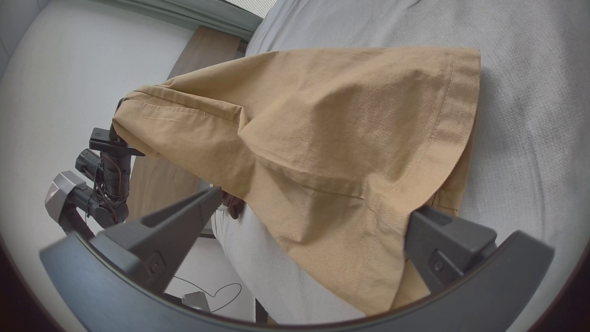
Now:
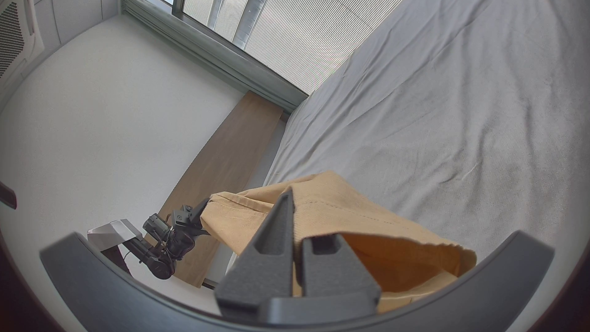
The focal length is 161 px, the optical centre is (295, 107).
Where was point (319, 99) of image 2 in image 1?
[273, 12]
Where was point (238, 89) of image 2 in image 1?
[188, 27]
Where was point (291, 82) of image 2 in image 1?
[244, 8]
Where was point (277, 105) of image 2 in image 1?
[233, 35]
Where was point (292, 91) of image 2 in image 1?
[246, 16]
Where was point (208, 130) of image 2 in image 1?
[163, 75]
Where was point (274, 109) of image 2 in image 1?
[230, 39]
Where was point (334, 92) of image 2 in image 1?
out of view
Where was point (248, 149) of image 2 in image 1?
hidden
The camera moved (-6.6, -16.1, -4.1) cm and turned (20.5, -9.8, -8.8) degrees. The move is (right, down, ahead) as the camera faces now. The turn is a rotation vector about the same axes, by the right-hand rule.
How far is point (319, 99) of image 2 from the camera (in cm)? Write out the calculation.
Match in image 1: (273, 12)
Lens distortion: too large to triangulate
Depth by eye ~ 107.5 cm
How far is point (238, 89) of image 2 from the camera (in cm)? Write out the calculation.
Match in image 1: (188, 27)
Lens distortion: too large to triangulate
Depth by eye ~ 153.9 cm
